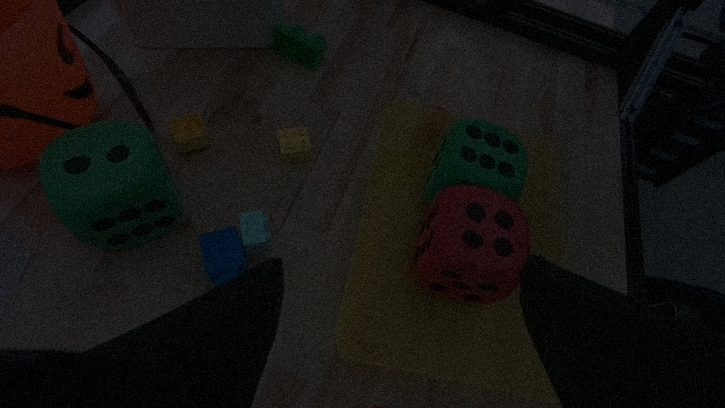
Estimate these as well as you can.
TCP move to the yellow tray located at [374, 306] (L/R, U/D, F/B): left: 0.003 m / down: 0.146 m / forward: 0.191 m
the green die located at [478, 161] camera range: 0.333 m
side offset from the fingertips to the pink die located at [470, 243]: right: 0.072 m
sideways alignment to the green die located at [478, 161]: right: 0.091 m
